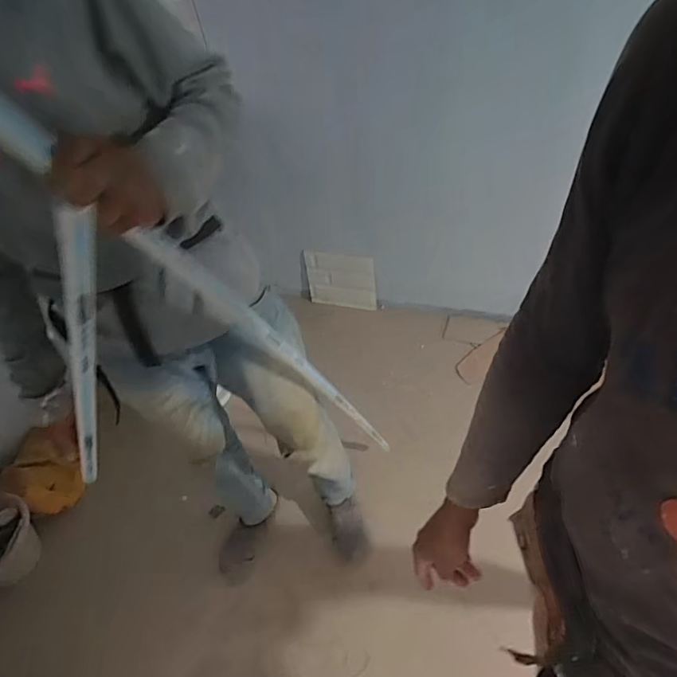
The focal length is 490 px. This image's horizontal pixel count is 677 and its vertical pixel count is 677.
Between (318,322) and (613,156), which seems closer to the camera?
(613,156)

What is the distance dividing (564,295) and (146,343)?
0.583m

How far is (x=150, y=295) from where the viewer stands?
0.662 m

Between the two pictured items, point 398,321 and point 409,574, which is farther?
point 398,321

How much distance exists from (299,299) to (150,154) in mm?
1403

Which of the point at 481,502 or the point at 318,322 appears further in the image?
the point at 318,322

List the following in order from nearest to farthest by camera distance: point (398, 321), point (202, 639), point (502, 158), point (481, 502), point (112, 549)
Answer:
point (481, 502), point (502, 158), point (202, 639), point (112, 549), point (398, 321)

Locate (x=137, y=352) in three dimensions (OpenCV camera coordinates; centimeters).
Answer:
(-30.0, 2.1, 73.6)

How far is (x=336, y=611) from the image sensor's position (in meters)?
1.230

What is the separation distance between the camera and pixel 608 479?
0.986 ft

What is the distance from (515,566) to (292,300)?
3.739 feet

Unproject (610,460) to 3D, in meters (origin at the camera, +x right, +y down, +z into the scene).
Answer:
(0.162, 0.073, 0.294)

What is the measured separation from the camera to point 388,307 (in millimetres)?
1854

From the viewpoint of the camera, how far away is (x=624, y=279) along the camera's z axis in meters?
0.242

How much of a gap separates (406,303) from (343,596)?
1.018m

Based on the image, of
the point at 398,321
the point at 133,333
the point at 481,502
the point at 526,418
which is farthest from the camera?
the point at 398,321

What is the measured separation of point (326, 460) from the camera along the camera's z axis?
1104mm

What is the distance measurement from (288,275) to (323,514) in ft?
3.144

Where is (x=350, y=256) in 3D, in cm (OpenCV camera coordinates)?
(4.4, -29.4, 178.1)

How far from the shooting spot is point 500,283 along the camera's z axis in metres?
1.653

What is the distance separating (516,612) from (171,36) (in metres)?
1.314

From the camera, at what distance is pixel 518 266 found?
161.0 centimetres

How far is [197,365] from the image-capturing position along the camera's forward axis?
0.833 m
